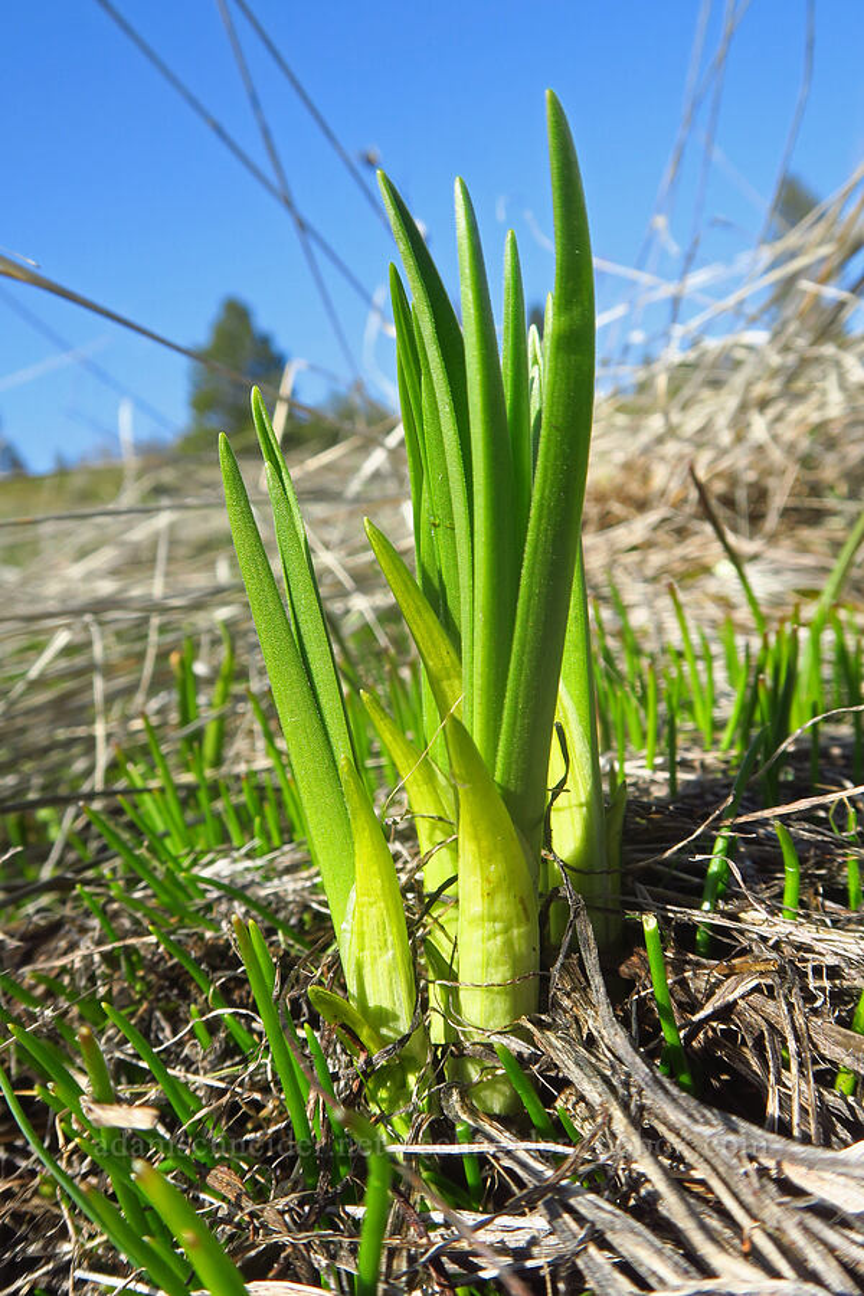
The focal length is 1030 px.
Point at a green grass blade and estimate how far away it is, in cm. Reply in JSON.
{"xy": [553, 500], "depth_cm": 11.7}
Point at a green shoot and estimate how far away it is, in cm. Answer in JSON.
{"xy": [666, 1005], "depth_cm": 13.3}
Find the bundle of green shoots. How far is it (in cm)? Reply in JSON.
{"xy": [465, 647], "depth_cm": 13.3}
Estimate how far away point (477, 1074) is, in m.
0.14
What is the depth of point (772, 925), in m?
0.15
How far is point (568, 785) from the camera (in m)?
0.15
